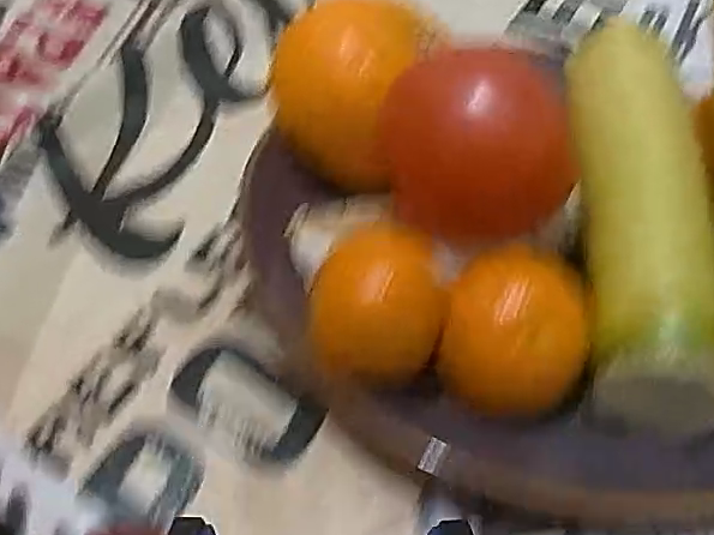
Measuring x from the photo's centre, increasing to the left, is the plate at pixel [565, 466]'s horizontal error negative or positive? negative
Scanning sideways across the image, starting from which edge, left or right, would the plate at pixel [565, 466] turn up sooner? right
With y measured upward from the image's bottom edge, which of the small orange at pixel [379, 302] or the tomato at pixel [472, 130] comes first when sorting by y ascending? the small orange
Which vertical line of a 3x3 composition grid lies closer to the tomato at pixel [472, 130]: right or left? right
